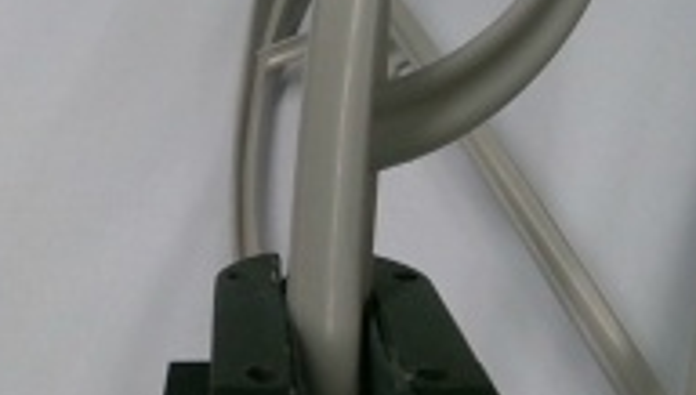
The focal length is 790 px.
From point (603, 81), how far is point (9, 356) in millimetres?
235

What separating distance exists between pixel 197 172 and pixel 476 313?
0.415 ft

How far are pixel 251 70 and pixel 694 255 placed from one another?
0.168 meters

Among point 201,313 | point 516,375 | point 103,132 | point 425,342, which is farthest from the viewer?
point 103,132

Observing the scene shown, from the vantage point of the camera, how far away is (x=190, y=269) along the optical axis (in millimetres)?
284

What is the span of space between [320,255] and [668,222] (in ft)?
0.601

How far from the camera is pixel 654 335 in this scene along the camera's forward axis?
0.227 metres

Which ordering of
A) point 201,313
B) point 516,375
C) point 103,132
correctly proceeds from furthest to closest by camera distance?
point 103,132
point 201,313
point 516,375

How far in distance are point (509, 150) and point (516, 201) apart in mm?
23

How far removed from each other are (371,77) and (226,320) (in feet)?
0.105

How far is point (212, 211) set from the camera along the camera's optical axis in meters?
0.296

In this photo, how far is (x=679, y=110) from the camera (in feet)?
0.862

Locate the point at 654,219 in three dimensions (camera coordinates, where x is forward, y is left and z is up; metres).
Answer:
(0.246, -0.088, -0.007)

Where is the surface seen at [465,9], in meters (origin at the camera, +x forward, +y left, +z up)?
(0.312, -0.042, 0.070)

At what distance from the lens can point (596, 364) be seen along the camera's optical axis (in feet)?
0.742

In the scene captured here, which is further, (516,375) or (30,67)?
(30,67)

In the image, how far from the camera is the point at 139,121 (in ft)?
1.099

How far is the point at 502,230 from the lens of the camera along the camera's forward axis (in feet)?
0.846

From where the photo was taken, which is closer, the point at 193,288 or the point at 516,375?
the point at 516,375

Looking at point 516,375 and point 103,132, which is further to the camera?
point 103,132

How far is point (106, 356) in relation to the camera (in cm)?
27.4

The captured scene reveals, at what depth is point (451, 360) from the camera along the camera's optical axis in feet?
0.265

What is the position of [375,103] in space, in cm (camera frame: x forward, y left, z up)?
(9.2, -0.3, 1.0)
